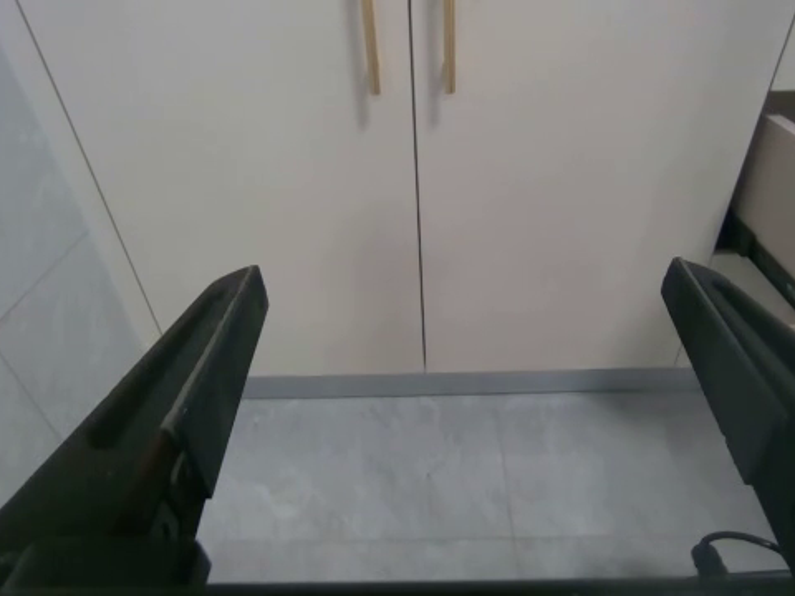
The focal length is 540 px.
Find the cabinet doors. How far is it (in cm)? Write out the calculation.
Position in the image: (562, 164)
Opposite edges: (419, 185), (732, 185)
Size in pixels = 732 − 419 = 313 px
True size ≈ 40.7 cm
Depth = focal length × true size ÷ size in pixels = 540 × 40.7 ÷ 313 = 70.2 cm
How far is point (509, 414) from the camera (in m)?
0.998
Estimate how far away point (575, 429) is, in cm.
96.3
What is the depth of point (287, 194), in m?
0.712
